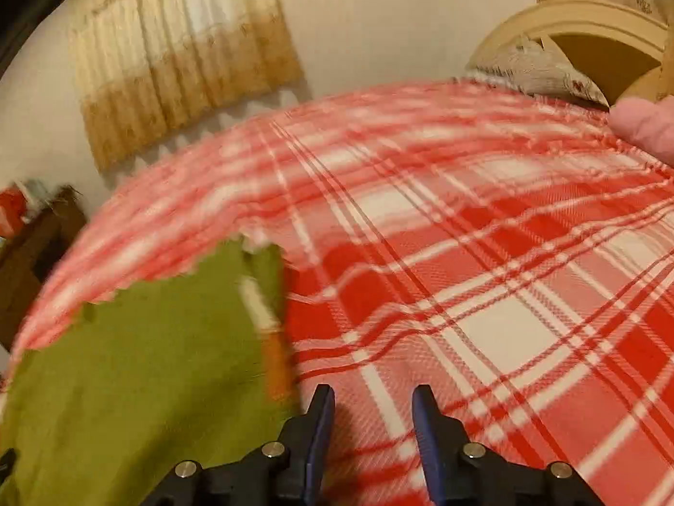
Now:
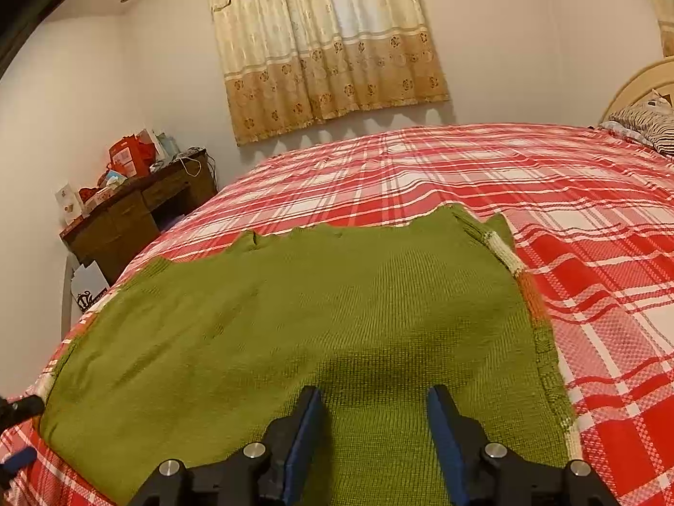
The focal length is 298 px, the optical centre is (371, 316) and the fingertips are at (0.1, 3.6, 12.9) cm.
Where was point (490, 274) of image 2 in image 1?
[239, 335]
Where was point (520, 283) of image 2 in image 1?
[260, 347]
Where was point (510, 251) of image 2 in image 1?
[258, 302]
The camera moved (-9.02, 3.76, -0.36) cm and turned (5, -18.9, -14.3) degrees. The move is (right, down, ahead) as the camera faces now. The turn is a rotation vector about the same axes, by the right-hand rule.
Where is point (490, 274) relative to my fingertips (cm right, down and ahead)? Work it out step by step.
In image 1: (239, 335)
Lens distortion: too large to triangulate
Depth by eye: about 14.8 cm
Right of the camera: about 6.3 cm
Down from the camera: about -2.2 cm
Offset = (right, down, depth) - fingertips = (6.3, -2.2, 14.8) - (0.1, 3.6, 12.9) = (6.2, -5.8, 1.9) cm
If I closed now, would that point be between the fingertips? no
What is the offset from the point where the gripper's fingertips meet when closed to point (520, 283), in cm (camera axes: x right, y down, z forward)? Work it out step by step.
In image 1: (260, 347)
Lens distortion: too large to triangulate
Depth by eye: about 13.7 cm
Right of the camera: about 7.5 cm
Down from the camera: about -1.7 cm
Offset = (right, down, depth) - fingertips = (7.5, -1.7, 13.7) - (0.1, 3.6, 12.9) = (7.4, -5.3, 0.8) cm
If I closed now, would that point be between the fingertips? no
